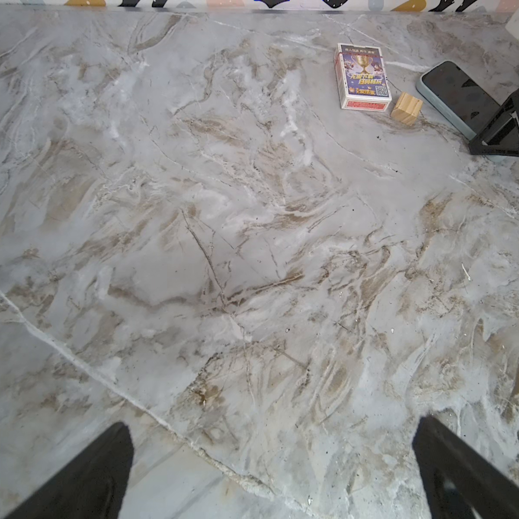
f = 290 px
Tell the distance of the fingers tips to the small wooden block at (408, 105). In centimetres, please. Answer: roughly 40.9 cm
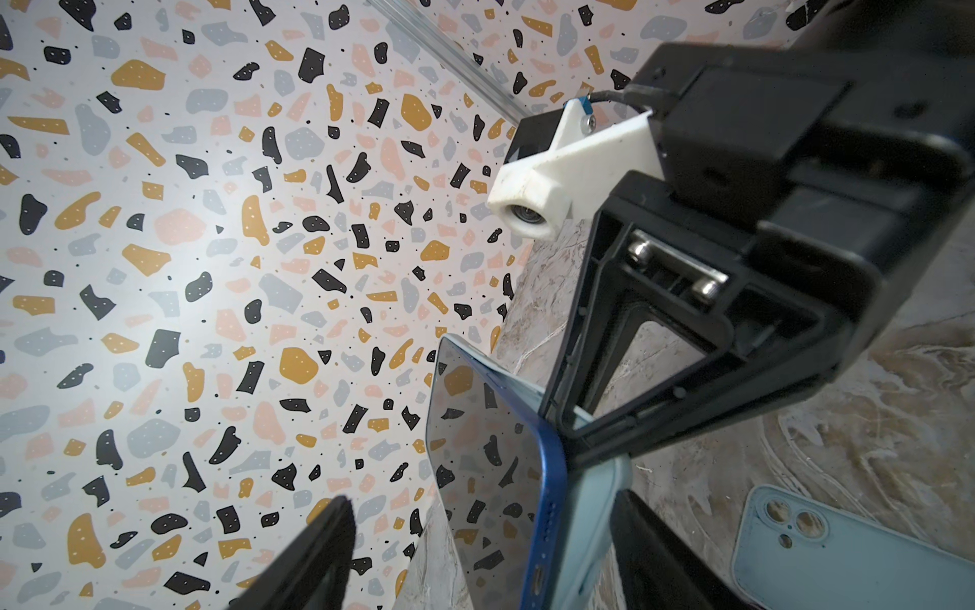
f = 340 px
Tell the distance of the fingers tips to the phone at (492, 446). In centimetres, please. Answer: roughly 3.0 cm
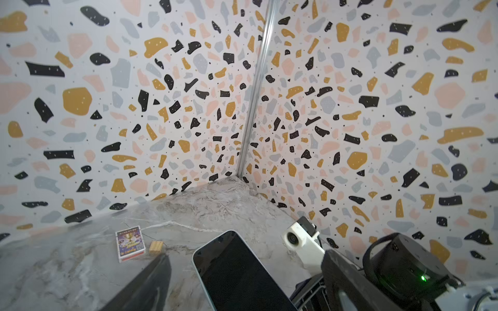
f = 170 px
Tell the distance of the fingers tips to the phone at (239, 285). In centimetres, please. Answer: roughly 14.5 cm
